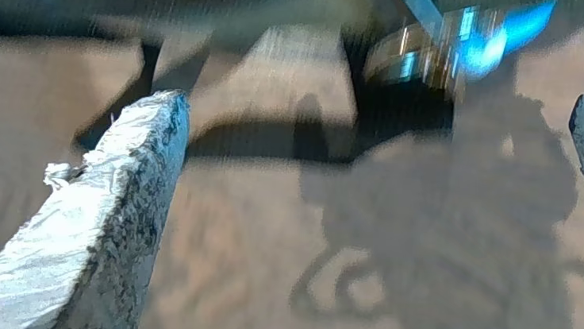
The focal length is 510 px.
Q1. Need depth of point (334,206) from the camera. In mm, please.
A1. 280

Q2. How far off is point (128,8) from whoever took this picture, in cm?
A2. 11.4

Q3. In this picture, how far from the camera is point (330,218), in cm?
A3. 28.4

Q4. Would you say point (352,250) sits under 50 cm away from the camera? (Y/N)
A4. Y

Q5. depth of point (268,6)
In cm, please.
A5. 10.2

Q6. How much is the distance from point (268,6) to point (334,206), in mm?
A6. 189

